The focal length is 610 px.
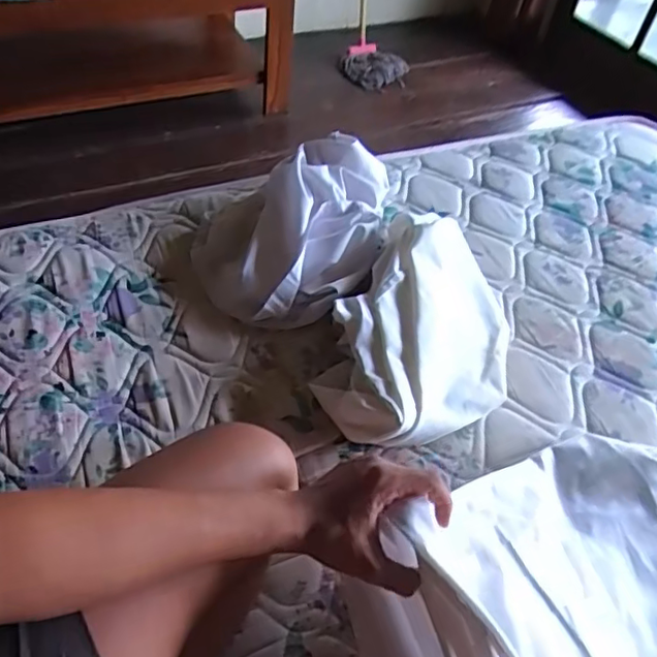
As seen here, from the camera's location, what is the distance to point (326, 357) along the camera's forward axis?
79.2 centimetres

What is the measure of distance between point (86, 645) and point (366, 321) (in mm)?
447

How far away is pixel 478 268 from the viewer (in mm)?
941

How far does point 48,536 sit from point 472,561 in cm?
36.1

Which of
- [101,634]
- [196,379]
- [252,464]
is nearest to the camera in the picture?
[101,634]

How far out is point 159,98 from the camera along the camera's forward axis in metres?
2.079

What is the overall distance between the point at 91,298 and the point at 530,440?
0.596 meters

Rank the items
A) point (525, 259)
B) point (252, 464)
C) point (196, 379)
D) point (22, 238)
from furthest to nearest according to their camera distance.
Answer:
point (525, 259)
point (22, 238)
point (196, 379)
point (252, 464)

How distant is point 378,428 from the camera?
68.1 cm

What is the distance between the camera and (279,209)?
88.8 cm

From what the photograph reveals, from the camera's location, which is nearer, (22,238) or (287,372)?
(287,372)

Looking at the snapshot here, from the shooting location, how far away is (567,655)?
539 mm

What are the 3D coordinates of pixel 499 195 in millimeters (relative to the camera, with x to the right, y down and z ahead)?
(303, -237, 1095)

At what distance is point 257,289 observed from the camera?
82.1 cm

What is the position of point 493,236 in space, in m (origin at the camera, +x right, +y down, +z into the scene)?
(0.272, -0.154, 1.021)

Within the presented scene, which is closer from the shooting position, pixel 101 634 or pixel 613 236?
pixel 101 634

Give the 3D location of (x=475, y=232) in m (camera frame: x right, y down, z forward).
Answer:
(0.243, -0.159, 1.021)

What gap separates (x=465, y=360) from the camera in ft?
2.515

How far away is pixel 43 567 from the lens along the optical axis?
1.284ft

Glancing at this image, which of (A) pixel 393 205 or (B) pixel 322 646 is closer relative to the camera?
(B) pixel 322 646

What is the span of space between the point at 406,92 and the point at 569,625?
230.5 cm

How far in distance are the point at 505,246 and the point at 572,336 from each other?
19.8cm

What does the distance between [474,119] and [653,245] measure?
160.2 centimetres
